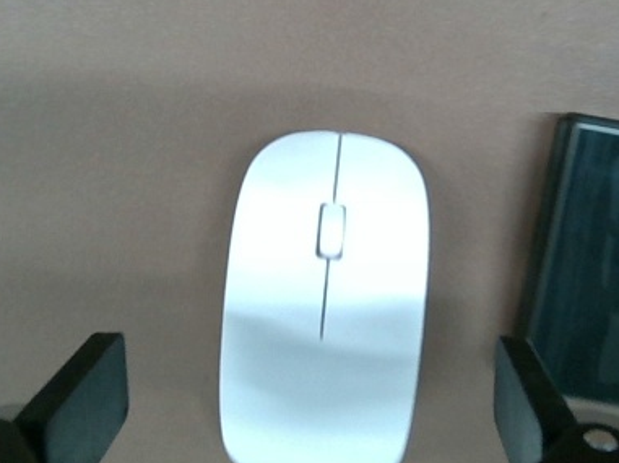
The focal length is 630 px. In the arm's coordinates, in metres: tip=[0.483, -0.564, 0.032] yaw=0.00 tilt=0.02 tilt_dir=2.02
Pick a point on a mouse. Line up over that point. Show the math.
Mouse: pixel (325, 307)
Spot straight below the gripper: (315, 358)
Offset right in the image ≈ 0.003 m
Offset up in the image ≈ 0.016 m
Image right, in the arm's axes = (cos(yaw), sin(yaw)) = (cos(0.00), sin(0.00)) = (1.000, 0.000)
Image up, in the arm's axes = (-sin(yaw), cos(yaw)) = (0.000, 1.000)
Move = offset right * image right + offset up * image up = 0.003 * (1.000, 0.000) + 0.016 * (0.000, 1.000) = (0.003, 0.016) m
Goal = tip + move = (0.483, -0.564) + (0.003, 0.016) = (0.486, -0.548) m
Length of the move = sqrt(0.003^2 + 0.016^2) = 0.016 m
Lined up before the move (within 0.02 m)? 0.016 < 0.02, so yes
